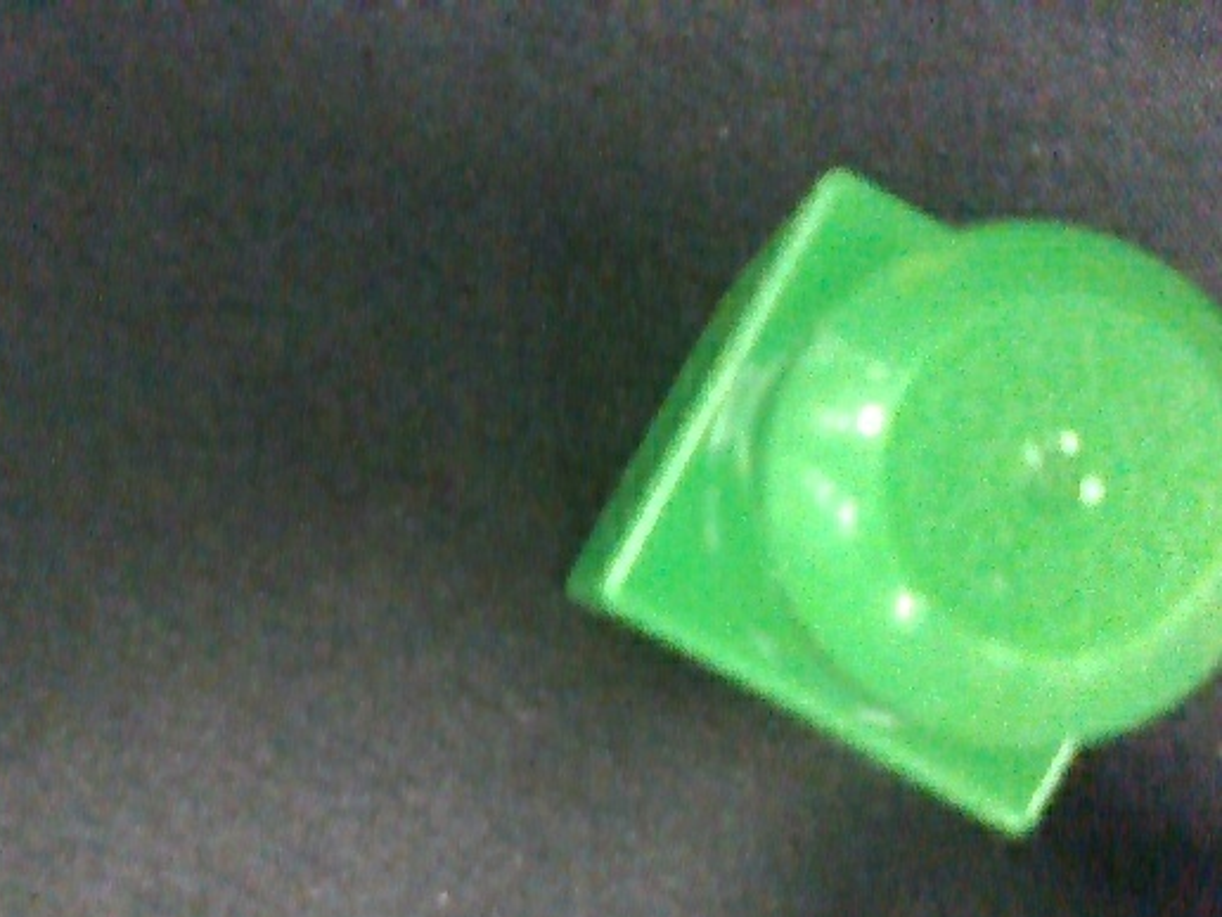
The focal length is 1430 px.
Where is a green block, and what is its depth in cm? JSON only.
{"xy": [915, 503], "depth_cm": 7.0}
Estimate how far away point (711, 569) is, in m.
0.090
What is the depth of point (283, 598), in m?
0.128
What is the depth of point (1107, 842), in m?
0.127
